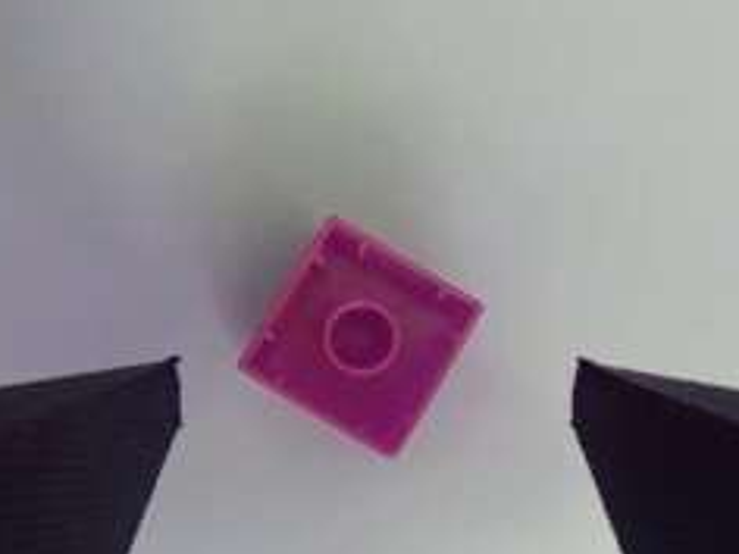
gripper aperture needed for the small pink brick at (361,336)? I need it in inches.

1.2 in.

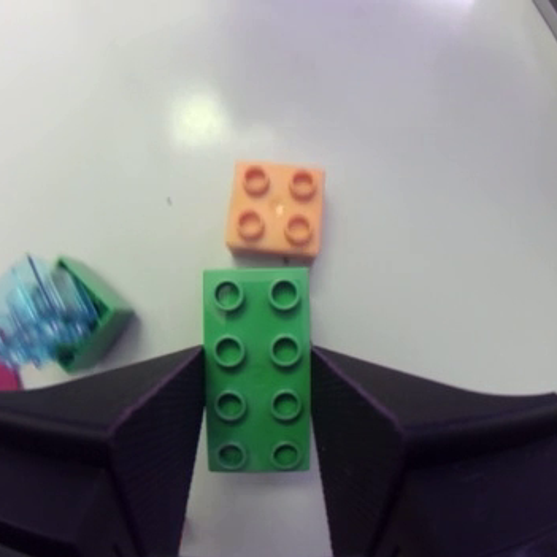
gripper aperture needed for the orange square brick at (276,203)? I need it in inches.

1.2 in.

